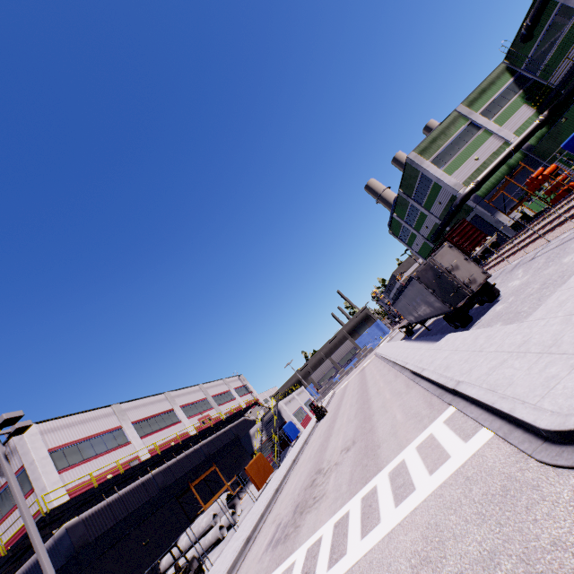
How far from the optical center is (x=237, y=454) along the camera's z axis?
38.1 meters

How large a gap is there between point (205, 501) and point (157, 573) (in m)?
8.36

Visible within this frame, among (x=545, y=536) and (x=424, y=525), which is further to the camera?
(x=424, y=525)

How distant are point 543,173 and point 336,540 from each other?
29.8m

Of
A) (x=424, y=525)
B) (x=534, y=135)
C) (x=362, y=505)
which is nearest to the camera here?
(x=424, y=525)

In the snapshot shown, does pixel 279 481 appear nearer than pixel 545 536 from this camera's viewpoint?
No

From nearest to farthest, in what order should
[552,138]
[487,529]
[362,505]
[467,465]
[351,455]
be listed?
[487,529]
[467,465]
[362,505]
[351,455]
[552,138]

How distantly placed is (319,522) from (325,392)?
7196 cm

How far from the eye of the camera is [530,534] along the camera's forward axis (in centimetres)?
350

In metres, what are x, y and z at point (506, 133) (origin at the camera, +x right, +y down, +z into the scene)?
(25.21, -17.69, 33.00)

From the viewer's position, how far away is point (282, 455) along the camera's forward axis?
35906mm

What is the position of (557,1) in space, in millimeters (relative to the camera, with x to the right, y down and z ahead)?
(25807, -27262, 27391)

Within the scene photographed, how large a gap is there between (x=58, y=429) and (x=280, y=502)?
19.2 meters

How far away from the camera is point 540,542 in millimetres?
3346

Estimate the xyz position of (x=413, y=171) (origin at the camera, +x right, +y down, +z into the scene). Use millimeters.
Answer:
(16347, -14845, 36969)

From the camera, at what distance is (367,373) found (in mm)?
36938

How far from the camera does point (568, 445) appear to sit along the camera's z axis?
403 cm

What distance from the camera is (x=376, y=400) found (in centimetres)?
1789

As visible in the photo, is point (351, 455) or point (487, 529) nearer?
point (487, 529)

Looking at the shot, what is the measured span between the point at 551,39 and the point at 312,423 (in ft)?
164

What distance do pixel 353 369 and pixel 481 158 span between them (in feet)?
178

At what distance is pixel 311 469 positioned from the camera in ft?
53.4

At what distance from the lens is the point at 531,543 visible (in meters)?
3.41
